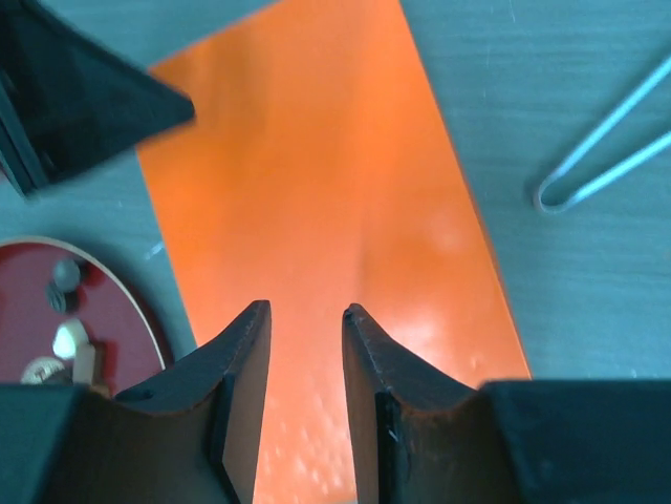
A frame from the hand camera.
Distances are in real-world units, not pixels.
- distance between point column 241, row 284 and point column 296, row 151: 0.094m
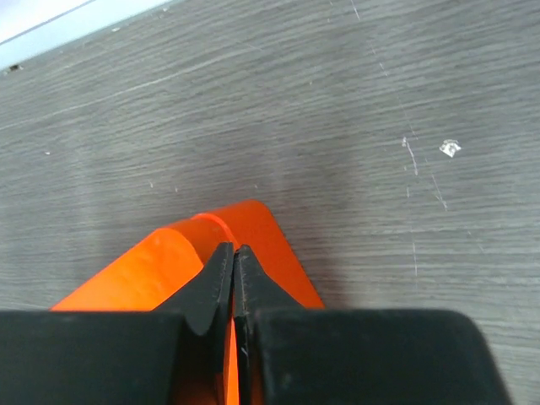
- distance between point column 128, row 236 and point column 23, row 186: 0.125m
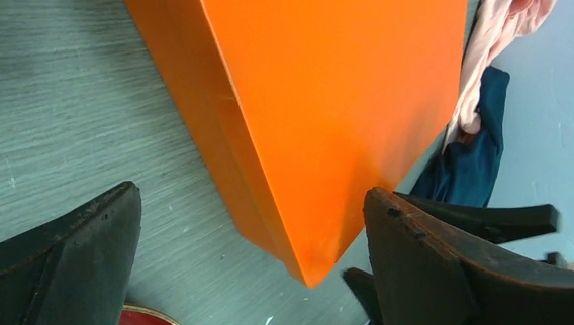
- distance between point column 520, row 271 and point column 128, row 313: 0.215m
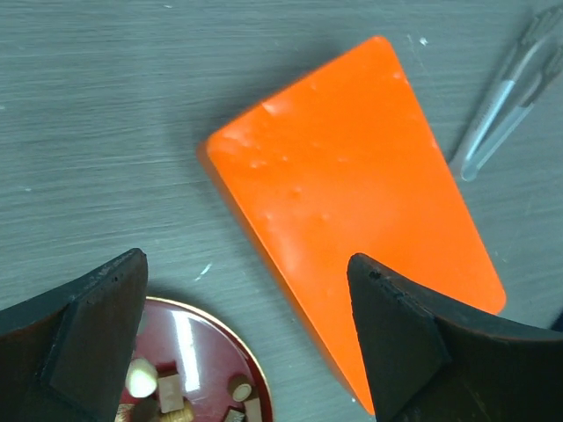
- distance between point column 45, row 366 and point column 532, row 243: 0.596m
